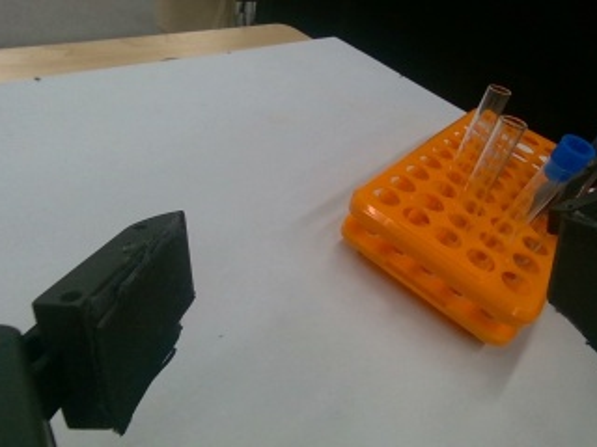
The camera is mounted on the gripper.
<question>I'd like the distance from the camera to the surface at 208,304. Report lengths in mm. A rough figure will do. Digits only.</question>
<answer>228</answer>
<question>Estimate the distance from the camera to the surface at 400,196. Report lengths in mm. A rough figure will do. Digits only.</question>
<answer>256</answer>
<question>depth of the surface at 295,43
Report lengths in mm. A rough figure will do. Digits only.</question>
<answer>541</answer>
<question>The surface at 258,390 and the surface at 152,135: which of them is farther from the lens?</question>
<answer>surface at 152,135</answer>
